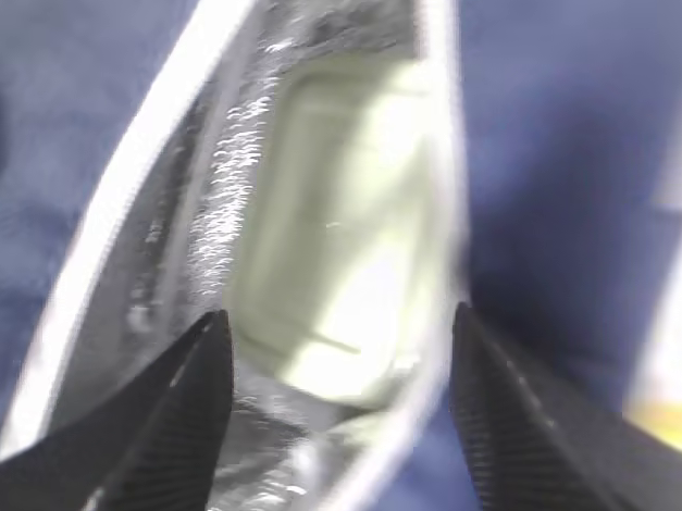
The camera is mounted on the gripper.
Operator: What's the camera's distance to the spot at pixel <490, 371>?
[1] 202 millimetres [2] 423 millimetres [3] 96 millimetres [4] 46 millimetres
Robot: [3] 96 millimetres
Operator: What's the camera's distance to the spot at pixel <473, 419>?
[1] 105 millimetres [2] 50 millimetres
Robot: [1] 105 millimetres
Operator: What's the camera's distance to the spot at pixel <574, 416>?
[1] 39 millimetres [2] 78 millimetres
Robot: [2] 78 millimetres
